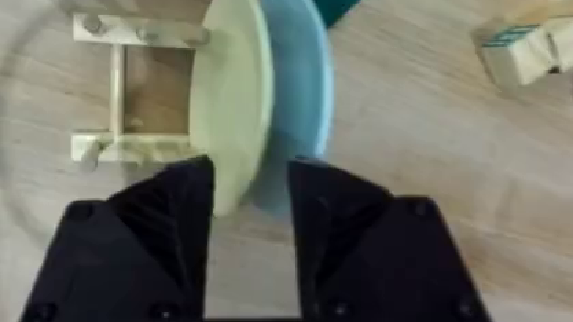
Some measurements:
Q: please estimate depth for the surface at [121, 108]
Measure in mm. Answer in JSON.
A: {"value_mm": 284}
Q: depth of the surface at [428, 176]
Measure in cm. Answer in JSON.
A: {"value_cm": 36.8}
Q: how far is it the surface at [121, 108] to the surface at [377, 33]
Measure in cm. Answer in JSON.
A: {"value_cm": 17.2}
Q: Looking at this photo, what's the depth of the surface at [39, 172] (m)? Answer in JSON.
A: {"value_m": 0.287}
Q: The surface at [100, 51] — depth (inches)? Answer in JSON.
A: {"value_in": 11.2}
